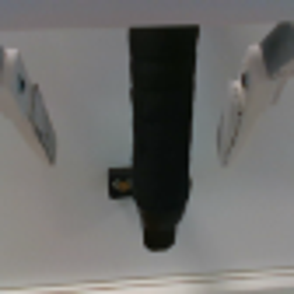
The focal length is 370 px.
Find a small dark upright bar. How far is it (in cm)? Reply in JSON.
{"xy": [162, 131], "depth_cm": 17.4}
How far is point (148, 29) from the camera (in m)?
0.154
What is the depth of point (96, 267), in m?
0.327
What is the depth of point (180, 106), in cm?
17.1
